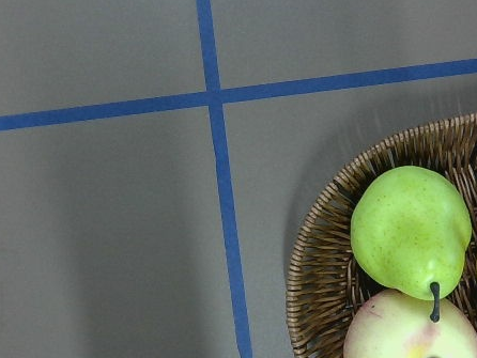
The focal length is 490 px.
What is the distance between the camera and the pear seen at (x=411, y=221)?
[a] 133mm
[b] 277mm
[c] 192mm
[b] 277mm
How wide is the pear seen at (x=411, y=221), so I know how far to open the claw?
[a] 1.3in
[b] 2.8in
[b] 2.8in
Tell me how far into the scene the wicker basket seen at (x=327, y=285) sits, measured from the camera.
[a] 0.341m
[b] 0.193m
[a] 0.341m
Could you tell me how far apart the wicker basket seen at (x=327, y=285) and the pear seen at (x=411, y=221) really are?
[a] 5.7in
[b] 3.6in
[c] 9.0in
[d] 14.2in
[b] 3.6in
